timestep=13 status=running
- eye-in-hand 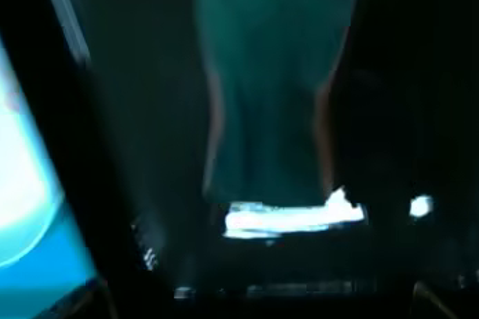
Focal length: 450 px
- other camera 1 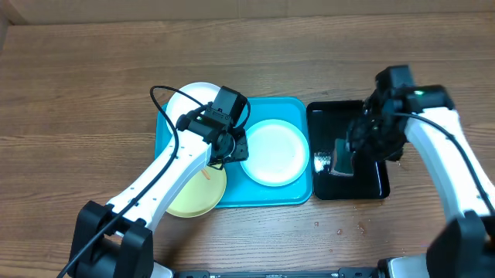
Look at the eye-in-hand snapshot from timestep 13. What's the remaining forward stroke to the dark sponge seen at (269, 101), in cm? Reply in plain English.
Around 10.2 cm to go.

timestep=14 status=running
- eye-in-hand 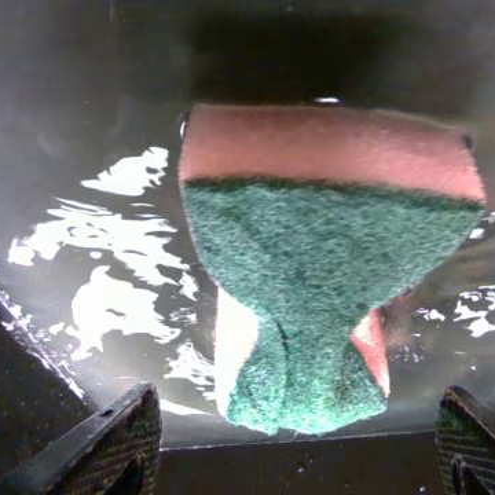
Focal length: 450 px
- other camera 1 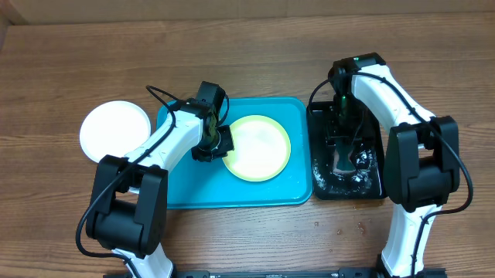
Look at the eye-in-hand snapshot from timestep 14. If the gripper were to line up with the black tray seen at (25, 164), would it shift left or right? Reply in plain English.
Left, that's it.

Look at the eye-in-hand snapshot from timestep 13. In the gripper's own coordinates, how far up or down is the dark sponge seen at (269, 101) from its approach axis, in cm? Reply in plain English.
A correction of 0.9 cm up.

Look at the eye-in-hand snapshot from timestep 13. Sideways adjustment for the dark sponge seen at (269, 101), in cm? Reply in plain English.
Maybe 0.4 cm right.

